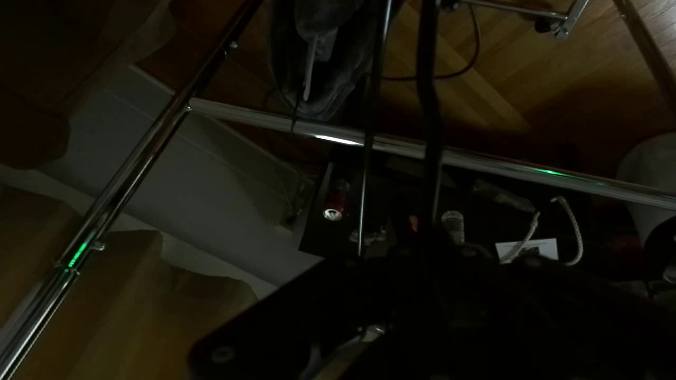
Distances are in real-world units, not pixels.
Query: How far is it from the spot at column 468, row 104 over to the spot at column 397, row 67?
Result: 11.4 inches
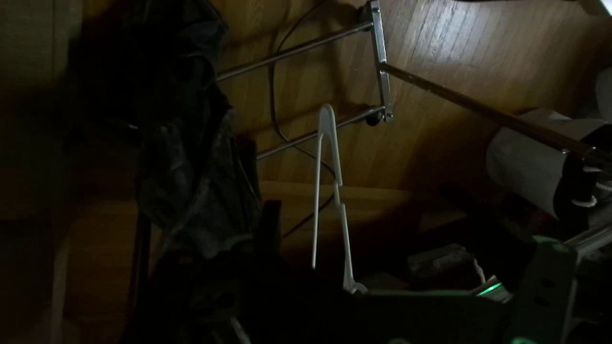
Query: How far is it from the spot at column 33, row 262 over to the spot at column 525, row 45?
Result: 63.5 inches
